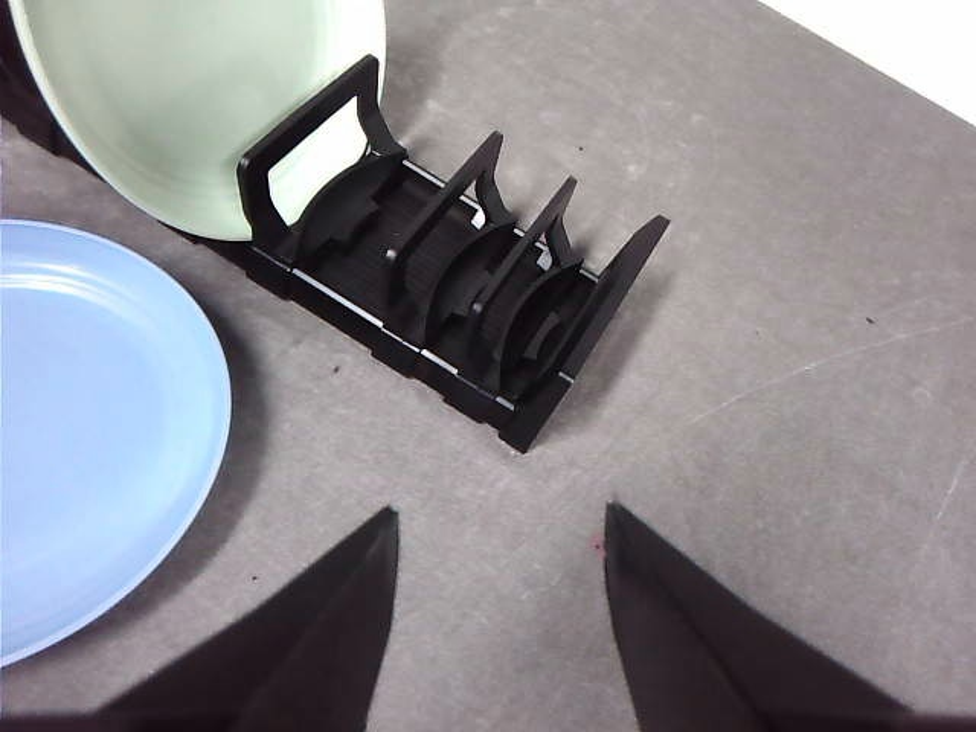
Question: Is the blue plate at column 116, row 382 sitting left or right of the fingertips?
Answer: left

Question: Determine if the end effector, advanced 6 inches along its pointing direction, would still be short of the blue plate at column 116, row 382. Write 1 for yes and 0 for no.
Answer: 1

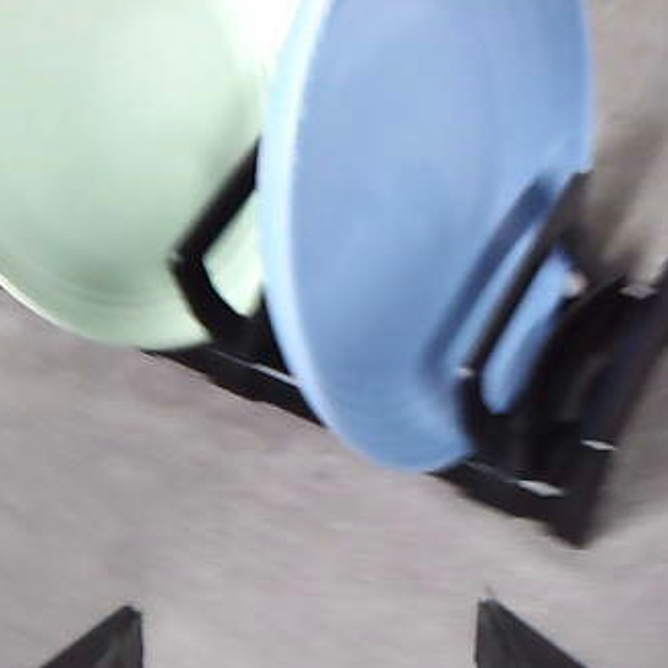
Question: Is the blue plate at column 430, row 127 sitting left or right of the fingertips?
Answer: right

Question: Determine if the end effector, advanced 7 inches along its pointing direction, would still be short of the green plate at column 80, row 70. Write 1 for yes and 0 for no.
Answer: 1

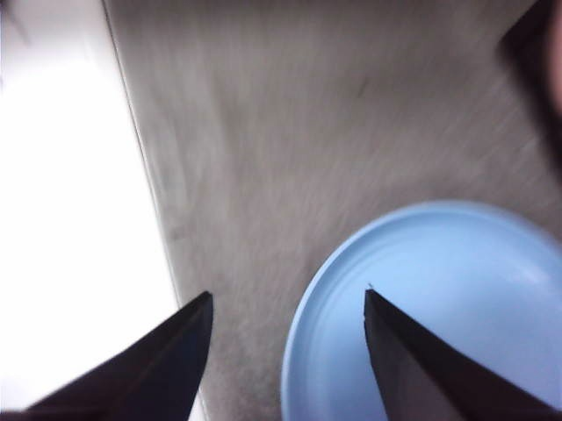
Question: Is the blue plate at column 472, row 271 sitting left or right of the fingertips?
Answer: right

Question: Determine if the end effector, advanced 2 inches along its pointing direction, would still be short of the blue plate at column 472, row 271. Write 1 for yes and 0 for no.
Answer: 1

